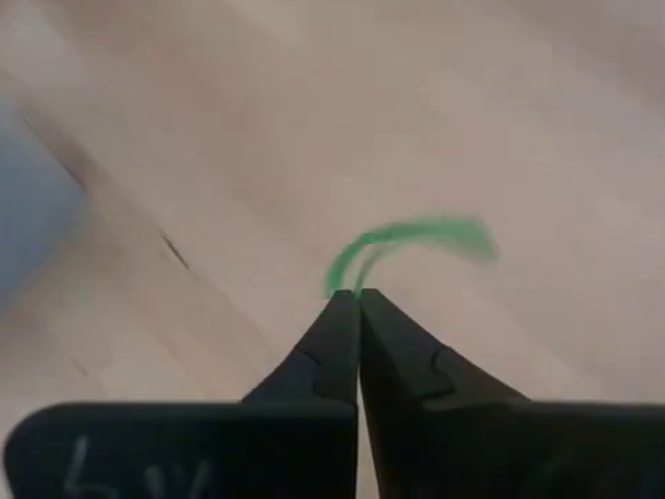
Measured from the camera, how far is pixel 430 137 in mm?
257

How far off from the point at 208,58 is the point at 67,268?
6.12 inches

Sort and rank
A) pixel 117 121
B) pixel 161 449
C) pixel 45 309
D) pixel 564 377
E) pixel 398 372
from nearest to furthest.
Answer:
pixel 161 449 < pixel 398 372 < pixel 564 377 < pixel 45 309 < pixel 117 121

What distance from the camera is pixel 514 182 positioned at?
0.813 ft

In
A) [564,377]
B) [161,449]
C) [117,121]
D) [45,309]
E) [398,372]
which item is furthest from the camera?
[117,121]

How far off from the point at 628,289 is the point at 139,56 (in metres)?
0.314

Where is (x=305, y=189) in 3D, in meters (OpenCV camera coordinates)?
(-0.016, -0.034, 0.258)

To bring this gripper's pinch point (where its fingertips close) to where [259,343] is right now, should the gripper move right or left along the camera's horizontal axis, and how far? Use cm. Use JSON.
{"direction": "left", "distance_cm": 4.3}

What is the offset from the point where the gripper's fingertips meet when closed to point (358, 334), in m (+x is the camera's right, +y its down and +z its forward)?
(0.001, -0.002, -0.023)

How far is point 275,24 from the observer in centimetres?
28.2

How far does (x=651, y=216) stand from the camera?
0.238 meters

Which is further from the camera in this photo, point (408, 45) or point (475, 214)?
point (408, 45)

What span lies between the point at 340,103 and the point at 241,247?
0.335 ft

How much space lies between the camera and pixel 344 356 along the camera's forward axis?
0.246 feet

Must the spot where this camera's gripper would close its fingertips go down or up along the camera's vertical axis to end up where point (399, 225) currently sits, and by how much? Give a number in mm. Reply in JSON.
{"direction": "up", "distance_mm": 32}

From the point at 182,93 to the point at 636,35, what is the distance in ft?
0.865

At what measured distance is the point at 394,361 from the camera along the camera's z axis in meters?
0.074

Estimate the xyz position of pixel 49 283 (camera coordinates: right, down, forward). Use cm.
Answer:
(-16.9, 2.0, 26.1)

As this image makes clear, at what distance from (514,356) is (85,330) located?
0.767 feet

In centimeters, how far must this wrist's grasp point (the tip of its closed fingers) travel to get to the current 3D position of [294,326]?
13.7

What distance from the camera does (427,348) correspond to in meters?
0.079

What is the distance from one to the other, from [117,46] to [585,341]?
32.7cm

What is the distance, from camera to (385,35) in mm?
273

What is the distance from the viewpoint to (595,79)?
0.839 ft

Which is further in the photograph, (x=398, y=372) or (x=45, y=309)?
(x=45, y=309)

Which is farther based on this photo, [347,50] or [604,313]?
[347,50]

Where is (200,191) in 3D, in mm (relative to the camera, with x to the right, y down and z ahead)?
(-78, -34, 264)
